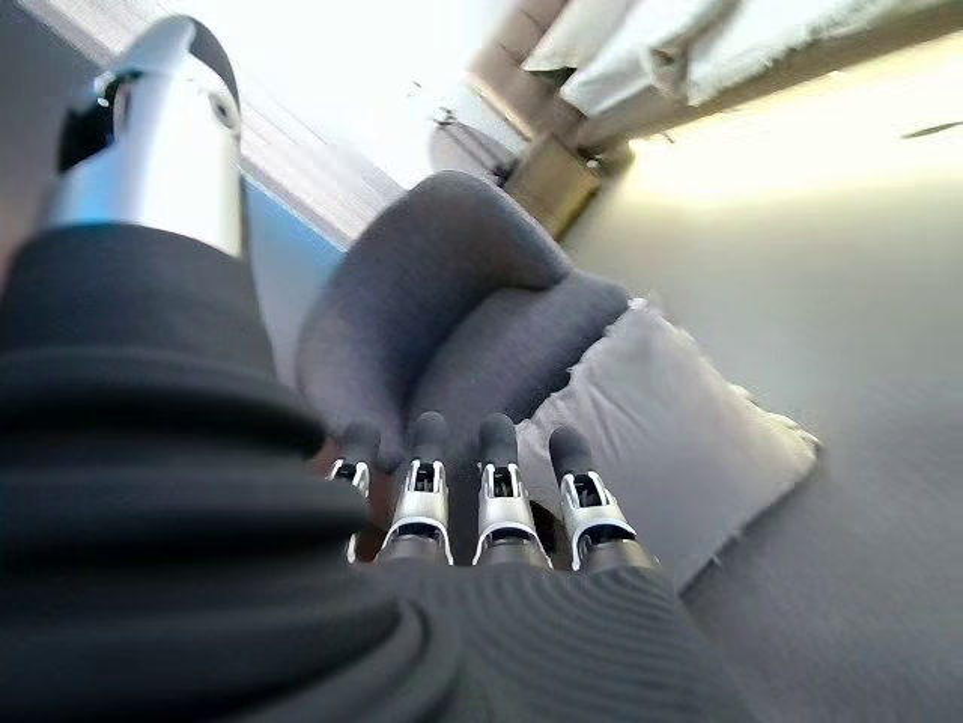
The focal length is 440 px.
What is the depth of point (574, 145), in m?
1.998
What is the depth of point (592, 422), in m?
0.687
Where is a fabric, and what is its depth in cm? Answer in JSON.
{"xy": [694, 460], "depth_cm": 66.1}
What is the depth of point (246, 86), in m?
2.056
